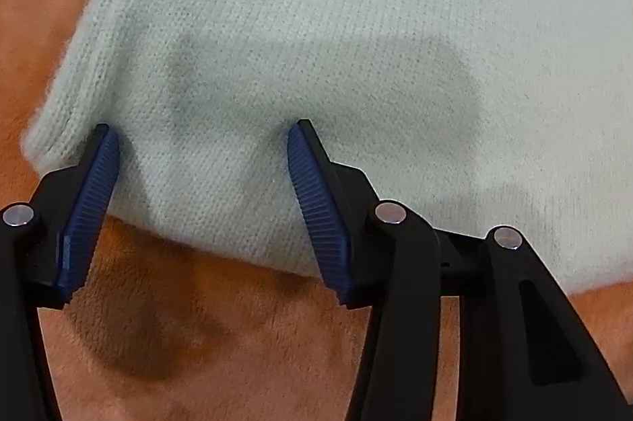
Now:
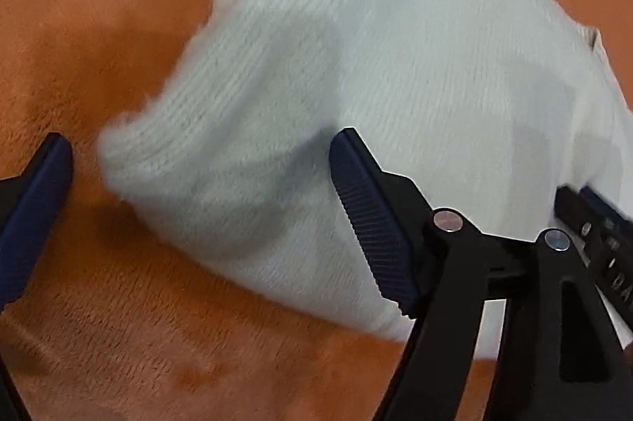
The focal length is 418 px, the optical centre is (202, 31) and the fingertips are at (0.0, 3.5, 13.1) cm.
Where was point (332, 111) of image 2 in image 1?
[220, 65]
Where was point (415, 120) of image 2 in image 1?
[351, 42]
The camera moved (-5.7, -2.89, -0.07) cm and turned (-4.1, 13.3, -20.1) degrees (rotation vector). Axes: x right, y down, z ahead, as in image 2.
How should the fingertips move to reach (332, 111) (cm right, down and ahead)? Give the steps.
In image 1: (220, 65)
Lens distortion: small
Corrected for the turn = (220, 65) rotated by (4.1, -13.3, 20.1) degrees = (116, 23)
Shift in x = 116 - 332 = -216 px
Pixels from centre = 116 - 202 = -86 px
Depth = (focal length * move right - pixels from centre * move ahead) / shift = (418 * (-5.7) - (-86) * (-0.07)) / (-216) = (-2382.6 - 6.02) / (-216) = -2388.62 / (-216) = 11.1 cm
Right of the camera ~ 3.6 cm
Down from the camera ~ 2.2 cm
From the fingertips = (right, down, depth) - fingertips = (3.6, 2.2, 11.1) - (0.0, 3.5, 13.1) = (3.6, -1.3, -2.0) cm
Between the fingers? maybe
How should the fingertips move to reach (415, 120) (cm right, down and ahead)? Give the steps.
In image 1: (351, 42)
Lens distortion: too large to triangulate
Depth ~ 13.7 cm
Right of the camera ~ 7.9 cm
Down from the camera ~ 3.3 cm
From the fingertips = (right, down, depth) - fingertips = (7.9, 3.3, 13.7) - (0.0, 3.5, 13.1) = (7.9, -0.2, 0.6) cm
Between the fingers? no
